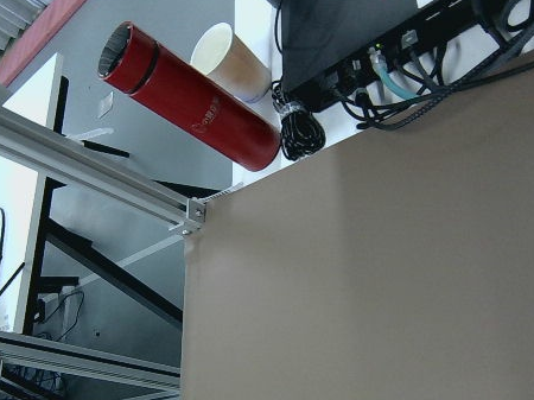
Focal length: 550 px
Find the true width of the red bottle.
1. 3.9 cm 2. 6.2 cm
Answer:
2.
Actual length of the red bottle, please.
1. 12.3 cm 2. 6.5 cm 3. 23.1 cm 4. 43.6 cm
Answer:
3.
I'm trying to figure out if the red bottle or the paper cup at pixel column 222, row 57 is closer to the camera. Which?
1. the paper cup 2. the red bottle
Answer:
2.
